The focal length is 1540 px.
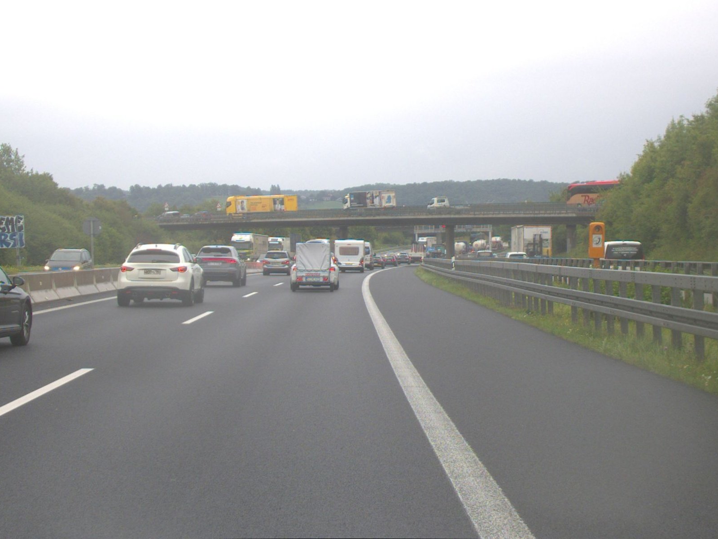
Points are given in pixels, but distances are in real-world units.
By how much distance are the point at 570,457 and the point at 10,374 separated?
28.0 feet

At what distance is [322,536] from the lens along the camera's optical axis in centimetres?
819

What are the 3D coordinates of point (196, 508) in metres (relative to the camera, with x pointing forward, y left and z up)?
(9.01, 0.95, -1.39)

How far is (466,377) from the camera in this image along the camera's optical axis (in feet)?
60.5

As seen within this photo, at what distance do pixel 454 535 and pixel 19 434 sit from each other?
5375 millimetres

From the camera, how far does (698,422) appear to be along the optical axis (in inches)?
531

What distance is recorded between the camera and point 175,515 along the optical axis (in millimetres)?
8730

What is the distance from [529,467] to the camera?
10.9 metres

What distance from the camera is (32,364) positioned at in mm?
19659

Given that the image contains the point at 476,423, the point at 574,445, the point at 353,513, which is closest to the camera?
the point at 353,513

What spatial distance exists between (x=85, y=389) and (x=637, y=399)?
5.83 metres

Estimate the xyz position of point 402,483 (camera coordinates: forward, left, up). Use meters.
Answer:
(10.01, -0.29, -1.38)

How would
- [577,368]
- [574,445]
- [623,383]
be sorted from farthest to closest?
[577,368], [623,383], [574,445]

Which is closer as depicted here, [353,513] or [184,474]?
[353,513]

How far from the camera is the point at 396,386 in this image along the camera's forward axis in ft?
56.5

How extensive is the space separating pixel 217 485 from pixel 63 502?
3.60 ft

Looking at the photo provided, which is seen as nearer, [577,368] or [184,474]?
[184,474]

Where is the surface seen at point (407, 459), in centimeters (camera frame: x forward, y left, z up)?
(1118, -35, -137)

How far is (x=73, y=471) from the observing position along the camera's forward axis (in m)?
10.5

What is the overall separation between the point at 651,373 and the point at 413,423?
6.22 metres

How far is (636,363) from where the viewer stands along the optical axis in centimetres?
2145

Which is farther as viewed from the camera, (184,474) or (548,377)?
(548,377)

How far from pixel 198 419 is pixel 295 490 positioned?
4.35 meters
